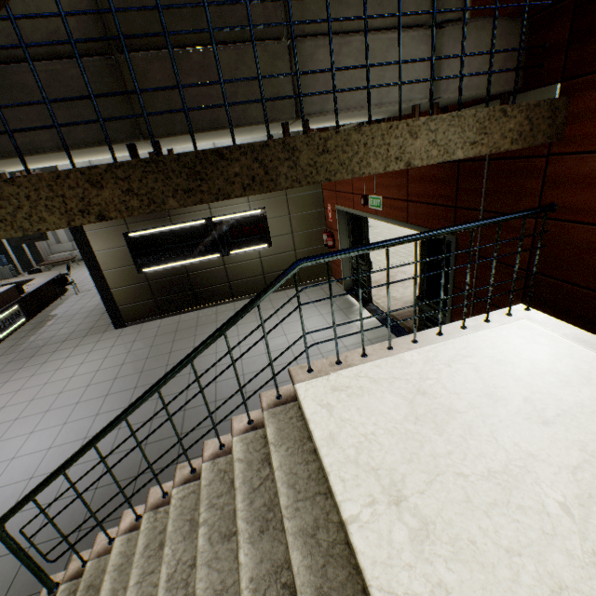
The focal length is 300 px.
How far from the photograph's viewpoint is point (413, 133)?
201cm

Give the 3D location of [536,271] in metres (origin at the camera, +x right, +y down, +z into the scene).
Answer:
(2.20, -0.24, 2.75)

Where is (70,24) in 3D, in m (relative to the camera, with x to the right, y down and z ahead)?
(-1.29, -1.55, 1.69)

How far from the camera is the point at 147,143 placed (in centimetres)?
215

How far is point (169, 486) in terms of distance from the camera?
2.70m

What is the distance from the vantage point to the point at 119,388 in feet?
18.4

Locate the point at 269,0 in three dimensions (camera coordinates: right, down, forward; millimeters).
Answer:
(-170, -1777, 1780)

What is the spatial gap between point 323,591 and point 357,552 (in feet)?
0.83

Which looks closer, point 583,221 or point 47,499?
point 583,221

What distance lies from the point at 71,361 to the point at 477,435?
8.07 metres

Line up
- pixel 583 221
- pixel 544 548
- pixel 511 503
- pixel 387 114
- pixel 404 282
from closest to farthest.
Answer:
pixel 544 548 → pixel 511 503 → pixel 583 221 → pixel 387 114 → pixel 404 282

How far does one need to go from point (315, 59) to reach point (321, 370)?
7.46ft

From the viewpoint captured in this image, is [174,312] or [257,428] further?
[174,312]

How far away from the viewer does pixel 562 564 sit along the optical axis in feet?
3.90

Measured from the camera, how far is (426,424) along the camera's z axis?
6.15ft

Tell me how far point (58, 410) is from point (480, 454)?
652 centimetres

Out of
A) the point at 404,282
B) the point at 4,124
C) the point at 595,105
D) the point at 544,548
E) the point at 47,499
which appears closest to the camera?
the point at 544,548

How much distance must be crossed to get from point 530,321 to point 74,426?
6.43 m

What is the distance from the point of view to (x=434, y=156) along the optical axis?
211 centimetres

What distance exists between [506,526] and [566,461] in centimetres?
54

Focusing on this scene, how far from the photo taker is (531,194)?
2631 millimetres

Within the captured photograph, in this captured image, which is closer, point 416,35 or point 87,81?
point 87,81

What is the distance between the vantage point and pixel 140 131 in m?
1.95
